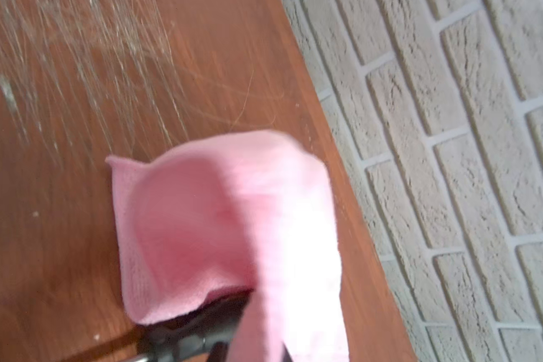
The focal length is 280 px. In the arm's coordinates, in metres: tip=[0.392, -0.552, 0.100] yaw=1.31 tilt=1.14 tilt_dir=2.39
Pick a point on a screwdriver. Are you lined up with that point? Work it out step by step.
Screwdriver: at (159, 346)
Going straight down, the gripper lands at: (157, 339)
Error right in the image ≈ 0.001 m
Error up in the image ≈ -0.003 m
Image right, in the arm's axes = (cos(yaw), sin(yaw)) = (cos(1.31), sin(1.31)) = (0.258, 0.966)
Image up, in the arm's axes = (-sin(yaw), cos(yaw)) = (-0.966, 0.258)
Move = error right × image right + error up × image up = 0.001 × (0.258, 0.966) + (-0.003) × (-0.966, 0.258) = (0.003, 0.000) m
New position = tip + move = (0.392, -0.552) + (0.003, 0.000) = (0.395, -0.552) m
Length of the move = √(0.003² + 0.000²) = 0.003 m
Lined up (within 0.02 m)? 0.003 < 0.02, so yes
